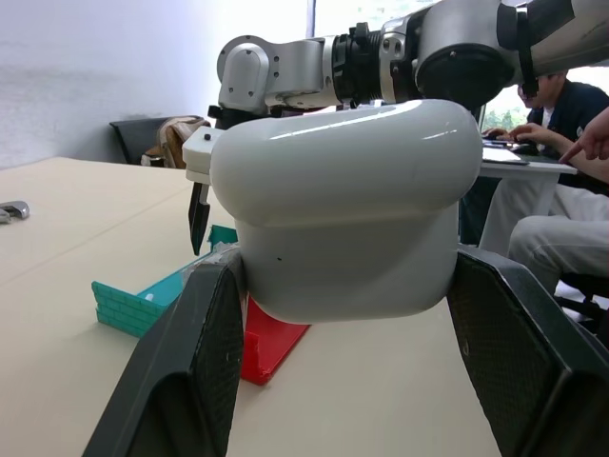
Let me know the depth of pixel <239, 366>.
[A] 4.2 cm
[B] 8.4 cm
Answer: B
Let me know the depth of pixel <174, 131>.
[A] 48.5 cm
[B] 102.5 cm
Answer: B
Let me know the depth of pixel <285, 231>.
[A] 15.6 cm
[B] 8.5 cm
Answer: B
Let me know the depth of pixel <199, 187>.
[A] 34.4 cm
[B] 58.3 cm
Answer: A
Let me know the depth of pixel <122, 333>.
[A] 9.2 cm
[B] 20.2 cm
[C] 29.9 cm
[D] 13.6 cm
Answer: C
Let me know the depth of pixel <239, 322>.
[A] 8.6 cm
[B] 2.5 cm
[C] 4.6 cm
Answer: A
